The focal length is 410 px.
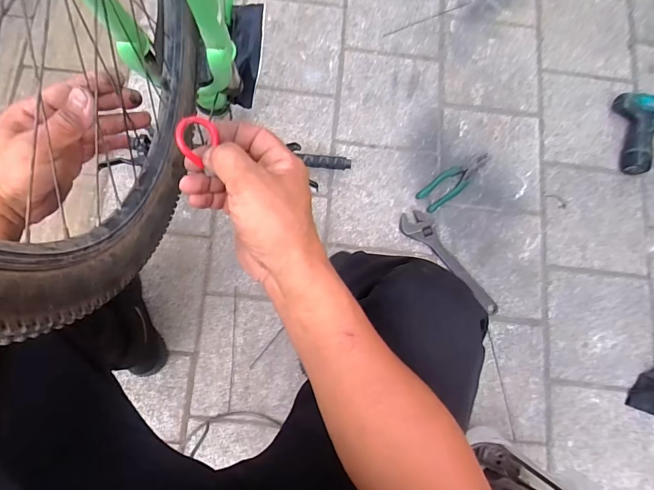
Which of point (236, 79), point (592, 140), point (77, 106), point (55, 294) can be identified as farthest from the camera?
point (592, 140)

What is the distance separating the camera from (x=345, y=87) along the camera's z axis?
0.98 metres

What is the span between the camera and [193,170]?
1.117 feet

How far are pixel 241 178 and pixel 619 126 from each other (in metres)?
1.06

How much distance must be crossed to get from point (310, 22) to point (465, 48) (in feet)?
1.26

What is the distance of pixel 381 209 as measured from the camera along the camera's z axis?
94.7 centimetres

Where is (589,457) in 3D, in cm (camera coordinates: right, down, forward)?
(54.2, 44.4, 89.4)

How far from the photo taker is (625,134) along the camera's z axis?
1.00m

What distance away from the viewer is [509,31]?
1.05 metres

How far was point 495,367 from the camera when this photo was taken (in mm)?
917

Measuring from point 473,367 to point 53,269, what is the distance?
0.37 metres

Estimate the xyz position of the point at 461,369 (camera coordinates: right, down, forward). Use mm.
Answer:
(123, 116, 390)

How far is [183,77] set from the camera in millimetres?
530

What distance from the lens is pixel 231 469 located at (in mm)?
499

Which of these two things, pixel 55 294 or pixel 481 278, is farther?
pixel 481 278

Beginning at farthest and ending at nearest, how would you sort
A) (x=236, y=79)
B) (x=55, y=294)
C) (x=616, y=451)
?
(x=616, y=451) > (x=236, y=79) > (x=55, y=294)

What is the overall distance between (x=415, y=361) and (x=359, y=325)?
0.10 meters

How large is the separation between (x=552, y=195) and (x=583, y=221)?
89 millimetres

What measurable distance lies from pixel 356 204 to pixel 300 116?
249 millimetres

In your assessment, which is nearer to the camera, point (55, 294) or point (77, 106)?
point (55, 294)

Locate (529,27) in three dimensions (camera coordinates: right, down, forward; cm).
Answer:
(50.4, -54.5, 106.3)

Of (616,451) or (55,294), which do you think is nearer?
(55,294)

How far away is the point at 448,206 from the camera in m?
0.97
